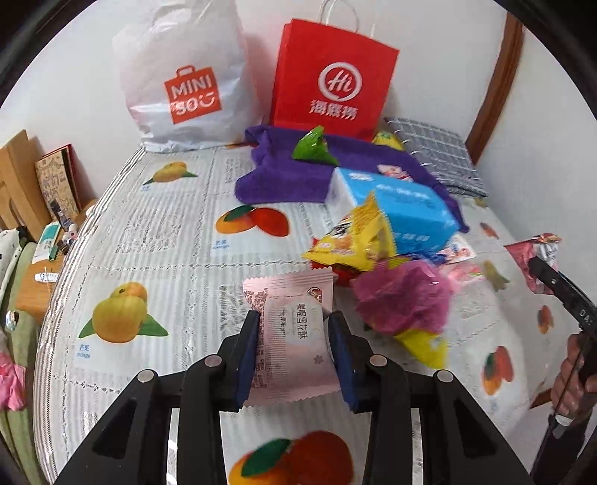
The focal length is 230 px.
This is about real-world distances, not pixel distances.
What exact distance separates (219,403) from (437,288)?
0.162 m

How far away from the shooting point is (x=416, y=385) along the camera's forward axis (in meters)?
0.064

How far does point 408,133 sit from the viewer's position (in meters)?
0.474

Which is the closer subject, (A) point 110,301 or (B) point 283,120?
(A) point 110,301

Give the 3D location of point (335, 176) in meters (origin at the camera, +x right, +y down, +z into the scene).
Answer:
(0.049, -0.098, 0.258)

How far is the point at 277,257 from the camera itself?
0.738 ft

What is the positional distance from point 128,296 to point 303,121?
0.425m

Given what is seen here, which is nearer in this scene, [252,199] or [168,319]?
[168,319]

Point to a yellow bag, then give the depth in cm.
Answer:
(355, 235), 16.3 cm

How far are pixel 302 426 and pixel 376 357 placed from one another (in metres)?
0.092

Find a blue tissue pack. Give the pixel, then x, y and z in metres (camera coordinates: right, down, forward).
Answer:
[403, 202], at (0.120, -0.063, 0.228)

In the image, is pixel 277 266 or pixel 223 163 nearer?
pixel 277 266

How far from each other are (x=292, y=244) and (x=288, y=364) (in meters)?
0.154

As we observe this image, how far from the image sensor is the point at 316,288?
0.125m

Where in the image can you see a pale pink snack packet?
[289, 328]

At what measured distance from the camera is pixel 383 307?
150 mm

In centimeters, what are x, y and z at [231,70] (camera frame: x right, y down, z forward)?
(-10.1, -30.3, 26.6)

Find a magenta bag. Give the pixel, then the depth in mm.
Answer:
(403, 299), 150 mm

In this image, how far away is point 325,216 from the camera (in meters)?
0.282

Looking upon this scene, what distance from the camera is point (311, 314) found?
0.372 feet

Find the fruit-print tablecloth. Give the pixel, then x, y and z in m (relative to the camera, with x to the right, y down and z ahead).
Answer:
[157, 239], at (-0.146, -0.021, 0.213)

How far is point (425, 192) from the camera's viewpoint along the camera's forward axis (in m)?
0.259
